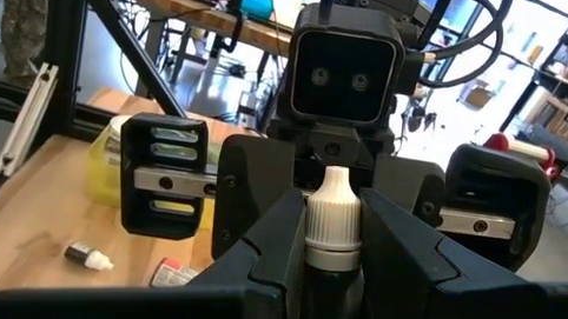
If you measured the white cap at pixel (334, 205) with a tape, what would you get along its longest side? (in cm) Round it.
2 centimetres
